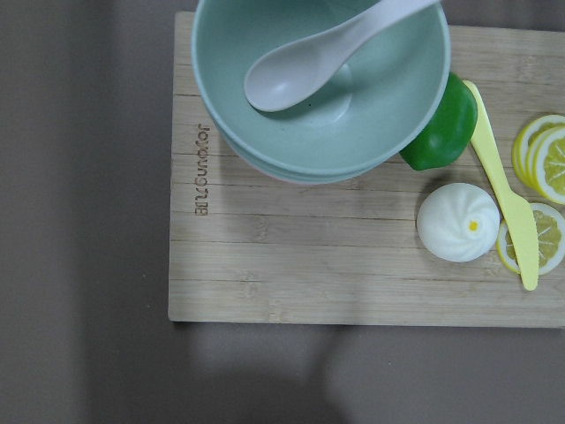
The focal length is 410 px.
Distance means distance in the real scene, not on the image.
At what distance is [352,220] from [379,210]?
2.2cm

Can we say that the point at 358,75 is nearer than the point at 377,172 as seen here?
Yes

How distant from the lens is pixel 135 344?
0.34 meters

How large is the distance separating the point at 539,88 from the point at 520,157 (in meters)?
0.06

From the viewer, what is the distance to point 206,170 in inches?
12.40

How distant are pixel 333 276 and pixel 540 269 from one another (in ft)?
0.56

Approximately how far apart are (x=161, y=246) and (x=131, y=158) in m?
0.07

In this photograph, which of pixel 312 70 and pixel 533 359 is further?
pixel 533 359

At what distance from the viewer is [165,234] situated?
0.33m

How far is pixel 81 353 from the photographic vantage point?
33.4cm

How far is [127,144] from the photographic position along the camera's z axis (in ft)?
1.07

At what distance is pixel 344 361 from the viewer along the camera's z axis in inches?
13.53

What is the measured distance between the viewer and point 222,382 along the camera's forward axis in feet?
1.11

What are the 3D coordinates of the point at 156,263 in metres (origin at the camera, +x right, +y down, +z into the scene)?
(-0.103, 0.043, 0.333)

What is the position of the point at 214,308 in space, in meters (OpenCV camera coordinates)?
(-0.054, 0.077, 0.321)

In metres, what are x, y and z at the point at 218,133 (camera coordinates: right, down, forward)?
(-0.050, -0.059, 0.314)

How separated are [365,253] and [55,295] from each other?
253 mm

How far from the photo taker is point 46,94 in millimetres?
323

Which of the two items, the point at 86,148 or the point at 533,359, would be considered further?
the point at 533,359

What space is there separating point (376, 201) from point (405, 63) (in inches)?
4.46

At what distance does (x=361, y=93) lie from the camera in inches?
10.30

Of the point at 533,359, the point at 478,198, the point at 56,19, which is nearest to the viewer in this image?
the point at 478,198

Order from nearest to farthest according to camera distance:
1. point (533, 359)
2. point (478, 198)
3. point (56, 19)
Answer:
point (478, 198) → point (56, 19) → point (533, 359)
